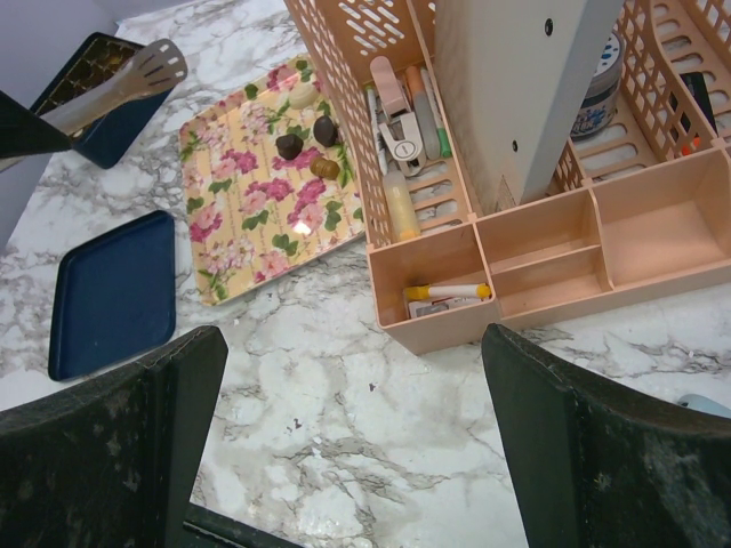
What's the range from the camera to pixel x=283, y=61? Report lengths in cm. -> 61.3
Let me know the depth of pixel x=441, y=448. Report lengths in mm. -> 358
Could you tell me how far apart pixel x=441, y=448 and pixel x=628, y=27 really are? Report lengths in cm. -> 37.9
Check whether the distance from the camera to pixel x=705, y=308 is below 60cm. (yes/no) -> yes
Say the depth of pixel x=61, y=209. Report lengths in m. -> 0.672
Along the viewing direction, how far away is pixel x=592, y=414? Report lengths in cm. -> 7.6
